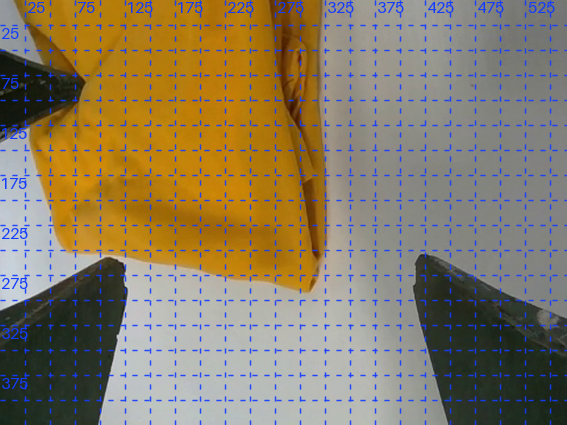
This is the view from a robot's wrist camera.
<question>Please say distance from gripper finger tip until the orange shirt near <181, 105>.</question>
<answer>About 6.0 inches.</answer>
